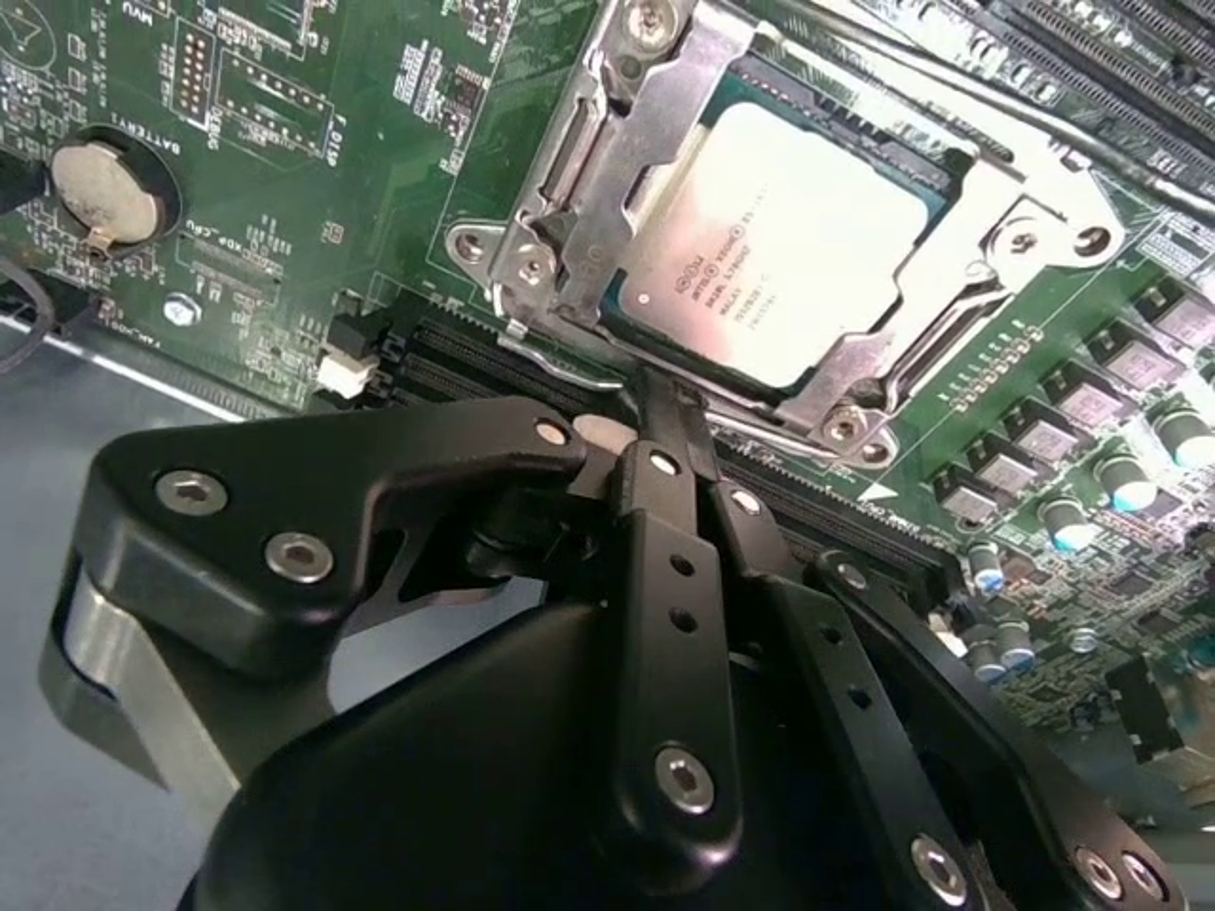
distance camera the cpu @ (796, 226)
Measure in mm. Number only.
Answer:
126
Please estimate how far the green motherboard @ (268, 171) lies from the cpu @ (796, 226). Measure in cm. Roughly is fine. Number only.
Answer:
10
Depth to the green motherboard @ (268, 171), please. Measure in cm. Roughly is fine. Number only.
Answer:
14
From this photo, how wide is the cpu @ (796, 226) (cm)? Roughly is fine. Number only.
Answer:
4
